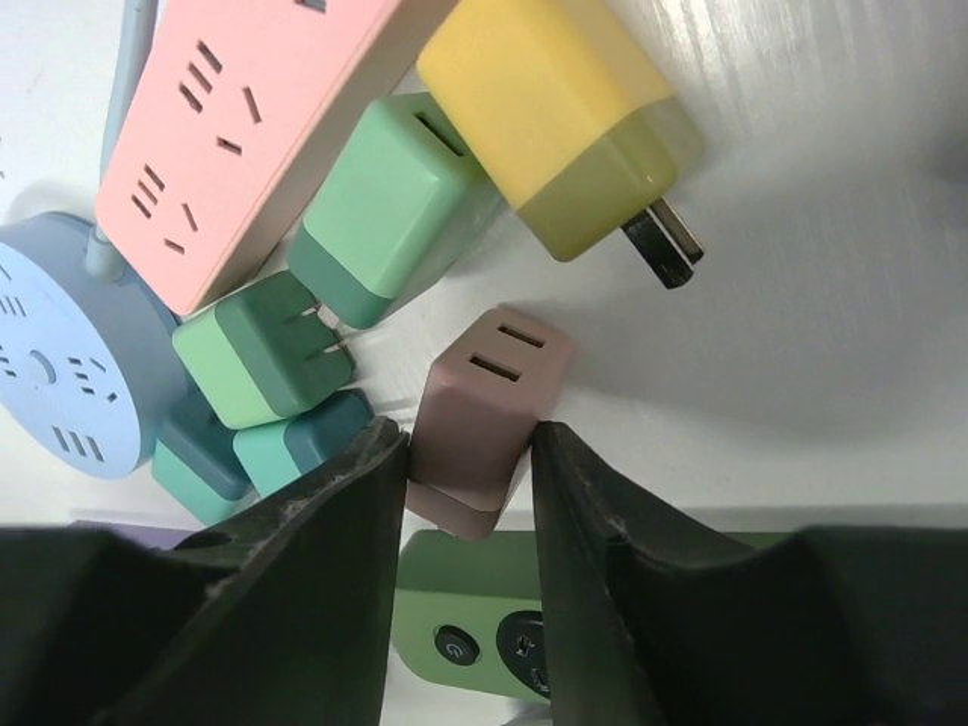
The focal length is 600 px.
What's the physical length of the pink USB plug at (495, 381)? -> 5.7cm
